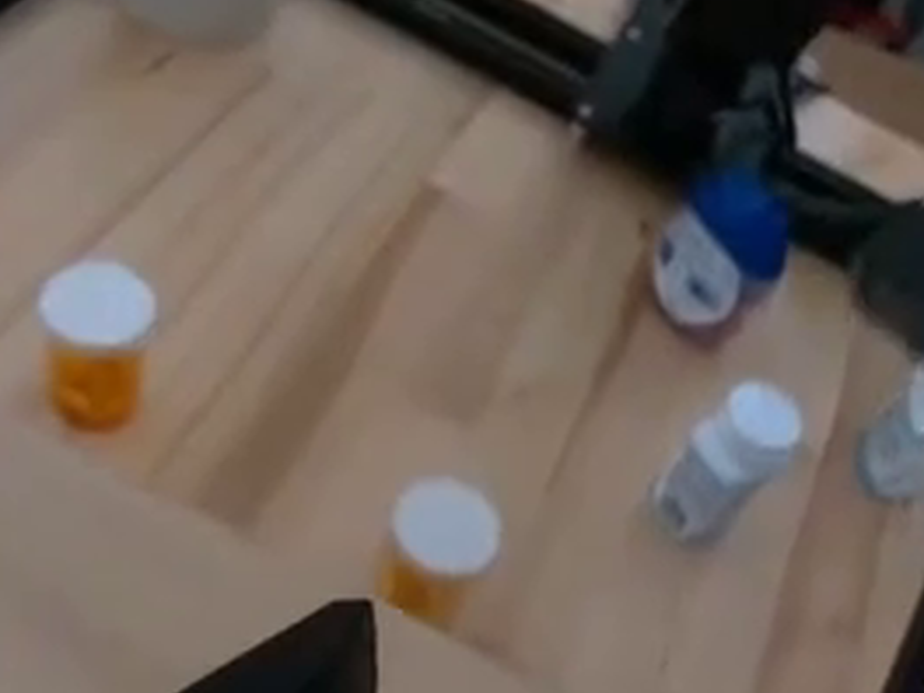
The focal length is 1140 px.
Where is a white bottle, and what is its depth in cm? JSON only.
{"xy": [747, 439], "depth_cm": 53.4}
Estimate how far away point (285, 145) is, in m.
0.651
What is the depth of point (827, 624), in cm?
59.6
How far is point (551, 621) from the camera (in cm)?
53.9
